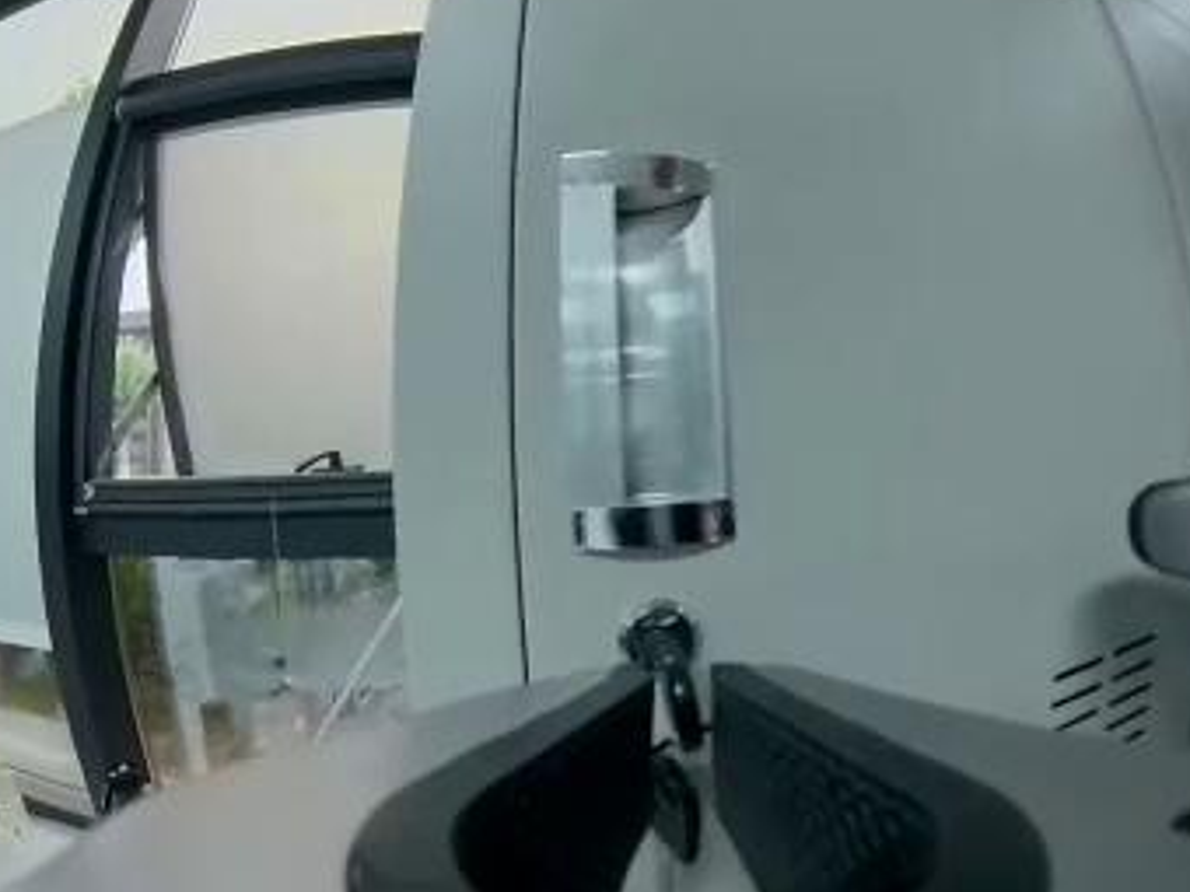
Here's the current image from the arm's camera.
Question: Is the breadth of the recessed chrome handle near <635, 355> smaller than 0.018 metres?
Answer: nope

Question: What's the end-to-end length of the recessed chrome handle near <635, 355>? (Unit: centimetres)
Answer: 10.6 centimetres

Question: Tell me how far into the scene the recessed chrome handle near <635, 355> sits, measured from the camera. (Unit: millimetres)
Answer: 134 millimetres

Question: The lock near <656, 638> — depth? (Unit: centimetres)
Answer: 12.3 centimetres

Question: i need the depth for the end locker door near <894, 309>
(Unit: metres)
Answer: 0.150 metres

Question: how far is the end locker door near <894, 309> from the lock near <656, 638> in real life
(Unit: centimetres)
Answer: 11.4 centimetres

